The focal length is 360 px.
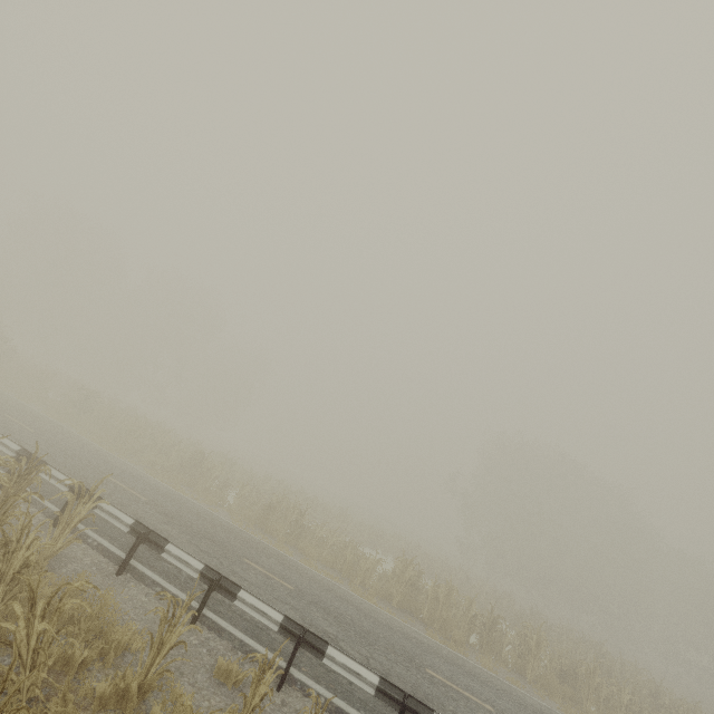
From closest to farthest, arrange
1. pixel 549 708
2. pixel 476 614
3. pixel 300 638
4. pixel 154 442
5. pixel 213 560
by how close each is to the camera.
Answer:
pixel 300 638, pixel 213 560, pixel 549 708, pixel 476 614, pixel 154 442

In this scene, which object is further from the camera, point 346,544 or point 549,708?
point 346,544

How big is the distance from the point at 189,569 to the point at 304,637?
2781mm

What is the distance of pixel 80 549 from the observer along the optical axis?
7699 millimetres

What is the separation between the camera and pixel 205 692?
5.47 m

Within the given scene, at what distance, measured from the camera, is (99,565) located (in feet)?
24.5

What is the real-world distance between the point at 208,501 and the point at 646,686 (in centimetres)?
2250

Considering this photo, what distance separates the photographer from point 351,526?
2739 centimetres

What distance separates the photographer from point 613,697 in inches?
535

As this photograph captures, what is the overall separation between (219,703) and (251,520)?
12202 millimetres

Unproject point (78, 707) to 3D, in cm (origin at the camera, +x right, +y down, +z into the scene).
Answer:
(-338, 426, 433)

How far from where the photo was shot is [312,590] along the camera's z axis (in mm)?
11164

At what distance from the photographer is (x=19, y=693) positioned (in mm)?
4168

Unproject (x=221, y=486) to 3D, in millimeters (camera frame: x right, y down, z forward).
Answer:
(-7534, 7224, 19844)

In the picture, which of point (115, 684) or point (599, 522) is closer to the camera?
point (115, 684)

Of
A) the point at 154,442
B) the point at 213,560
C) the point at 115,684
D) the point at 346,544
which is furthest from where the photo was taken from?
the point at 154,442

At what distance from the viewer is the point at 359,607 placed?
11.8 m

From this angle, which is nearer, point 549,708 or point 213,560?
point 213,560
